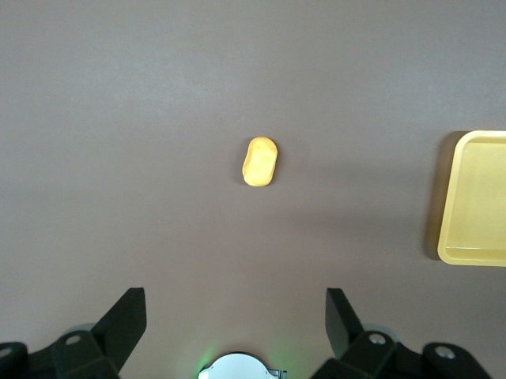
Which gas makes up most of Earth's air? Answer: Nitrogen
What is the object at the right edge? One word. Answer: tray
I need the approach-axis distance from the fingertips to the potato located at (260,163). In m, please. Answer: 0.409m
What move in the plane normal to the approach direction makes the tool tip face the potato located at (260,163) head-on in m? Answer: Right by 0.019m; up by 0.082m
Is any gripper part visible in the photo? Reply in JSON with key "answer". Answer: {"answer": "yes"}
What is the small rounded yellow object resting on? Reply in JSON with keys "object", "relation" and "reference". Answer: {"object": "small rounded yellow object", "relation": "on", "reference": "grey surface"}
